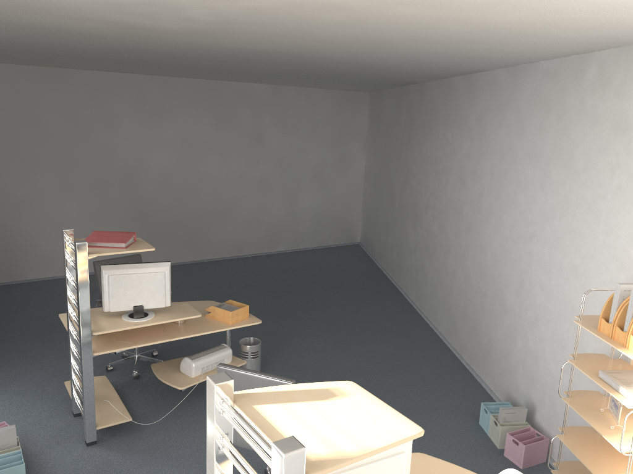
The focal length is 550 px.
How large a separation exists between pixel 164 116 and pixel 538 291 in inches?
246

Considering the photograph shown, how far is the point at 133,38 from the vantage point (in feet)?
13.3

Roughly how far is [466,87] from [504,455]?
3.69m

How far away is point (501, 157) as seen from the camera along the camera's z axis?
16.6 feet

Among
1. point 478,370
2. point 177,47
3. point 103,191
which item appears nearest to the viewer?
point 177,47

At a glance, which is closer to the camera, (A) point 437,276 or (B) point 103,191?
(A) point 437,276

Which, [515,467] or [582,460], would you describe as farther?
[515,467]

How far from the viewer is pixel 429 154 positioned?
704cm

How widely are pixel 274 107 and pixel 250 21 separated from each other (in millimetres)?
6479

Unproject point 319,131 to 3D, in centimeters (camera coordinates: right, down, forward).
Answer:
(6, -196, 1012)

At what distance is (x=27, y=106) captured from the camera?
24.3 ft

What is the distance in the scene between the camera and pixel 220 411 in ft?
6.29

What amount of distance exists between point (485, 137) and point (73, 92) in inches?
223

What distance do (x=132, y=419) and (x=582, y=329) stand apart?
352 centimetres

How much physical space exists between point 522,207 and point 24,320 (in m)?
5.61

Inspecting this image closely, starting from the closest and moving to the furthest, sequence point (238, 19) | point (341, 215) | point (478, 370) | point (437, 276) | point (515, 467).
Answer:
point (238, 19) → point (515, 467) → point (478, 370) → point (437, 276) → point (341, 215)

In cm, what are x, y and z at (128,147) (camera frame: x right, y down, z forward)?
(-283, -135, 827)

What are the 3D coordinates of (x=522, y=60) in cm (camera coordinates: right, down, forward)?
(165, -142, 440)

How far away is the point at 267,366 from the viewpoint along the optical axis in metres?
5.53

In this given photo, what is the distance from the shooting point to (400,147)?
838 cm

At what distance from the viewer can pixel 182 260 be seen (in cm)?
911

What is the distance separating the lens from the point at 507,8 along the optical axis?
246 cm

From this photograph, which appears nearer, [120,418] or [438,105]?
[120,418]
